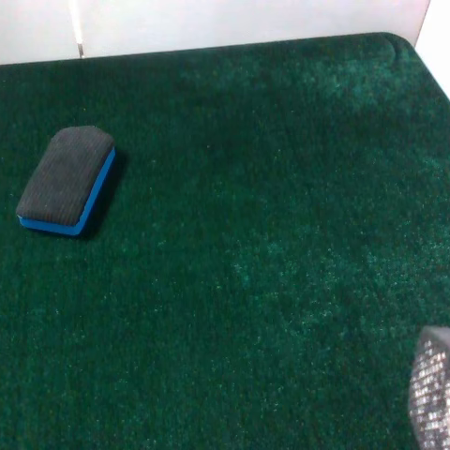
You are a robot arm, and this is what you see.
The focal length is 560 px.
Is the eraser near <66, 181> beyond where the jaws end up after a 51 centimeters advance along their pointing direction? no
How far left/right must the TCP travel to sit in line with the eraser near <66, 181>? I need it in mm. left by 97 millimeters
